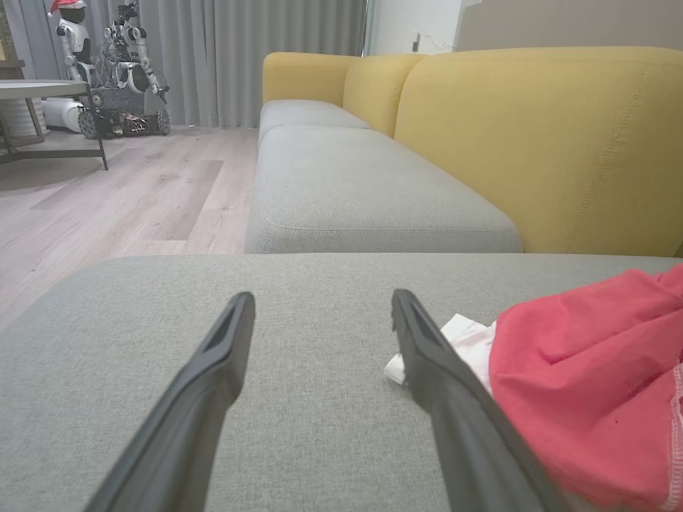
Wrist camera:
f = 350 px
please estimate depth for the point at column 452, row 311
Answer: 36.1 cm.
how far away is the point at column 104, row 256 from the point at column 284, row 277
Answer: 103.1 cm.
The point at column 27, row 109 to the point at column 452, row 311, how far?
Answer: 332.6 cm.
